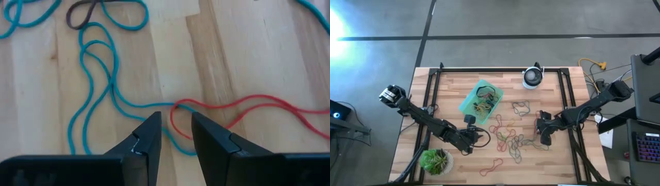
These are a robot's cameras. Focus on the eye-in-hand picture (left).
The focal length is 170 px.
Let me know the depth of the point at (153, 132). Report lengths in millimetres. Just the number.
75
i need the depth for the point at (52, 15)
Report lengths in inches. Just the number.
6.1
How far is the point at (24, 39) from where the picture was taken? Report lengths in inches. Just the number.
6.1
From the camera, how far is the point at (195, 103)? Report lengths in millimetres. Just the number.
133
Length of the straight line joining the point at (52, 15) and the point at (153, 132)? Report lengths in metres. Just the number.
0.154
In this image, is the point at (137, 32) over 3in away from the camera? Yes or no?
yes
